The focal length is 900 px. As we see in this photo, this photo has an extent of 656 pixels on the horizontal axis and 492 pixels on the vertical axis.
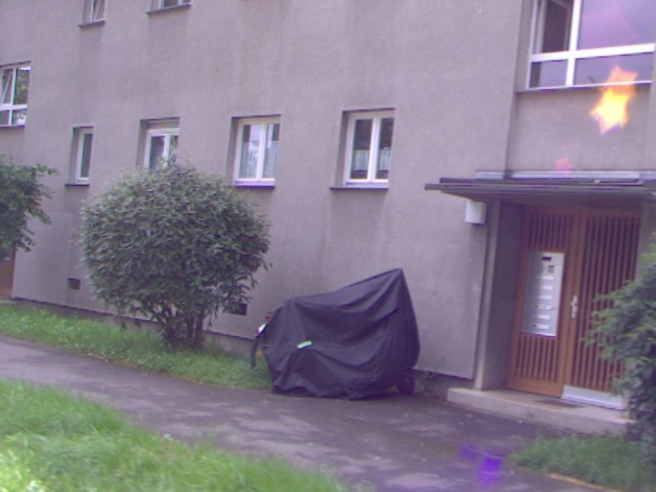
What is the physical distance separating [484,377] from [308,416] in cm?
257

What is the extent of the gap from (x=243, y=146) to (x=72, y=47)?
5.41 meters

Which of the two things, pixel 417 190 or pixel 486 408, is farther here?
pixel 417 190

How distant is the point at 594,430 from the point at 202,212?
532cm

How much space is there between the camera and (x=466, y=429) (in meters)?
8.41

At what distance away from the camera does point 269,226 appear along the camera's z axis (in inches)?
475

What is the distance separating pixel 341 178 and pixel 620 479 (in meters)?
6.81

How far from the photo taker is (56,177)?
58.9 ft

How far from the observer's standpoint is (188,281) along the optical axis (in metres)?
11.2

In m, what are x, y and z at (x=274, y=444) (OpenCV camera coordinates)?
(-0.39, 1.47, 7.05)

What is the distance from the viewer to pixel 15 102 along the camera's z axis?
20.1 metres

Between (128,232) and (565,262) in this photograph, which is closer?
(565,262)

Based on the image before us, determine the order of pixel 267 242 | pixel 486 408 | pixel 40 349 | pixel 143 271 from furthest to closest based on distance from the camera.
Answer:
pixel 267 242 → pixel 40 349 → pixel 143 271 → pixel 486 408

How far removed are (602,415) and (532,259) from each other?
207 centimetres

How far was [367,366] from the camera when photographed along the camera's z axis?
31.5 ft

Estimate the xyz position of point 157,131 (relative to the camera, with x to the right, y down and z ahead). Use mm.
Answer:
(-2713, -1779, 15909)

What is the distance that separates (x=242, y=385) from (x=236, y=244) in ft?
6.84

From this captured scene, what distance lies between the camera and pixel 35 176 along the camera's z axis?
55.9ft

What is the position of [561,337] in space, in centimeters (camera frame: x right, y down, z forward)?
(264, 99, 989)

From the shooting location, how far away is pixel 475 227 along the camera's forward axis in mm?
10343

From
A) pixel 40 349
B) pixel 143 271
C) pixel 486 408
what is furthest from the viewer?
pixel 40 349

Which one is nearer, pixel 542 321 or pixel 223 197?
pixel 542 321

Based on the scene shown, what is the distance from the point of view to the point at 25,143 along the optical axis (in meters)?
19.0
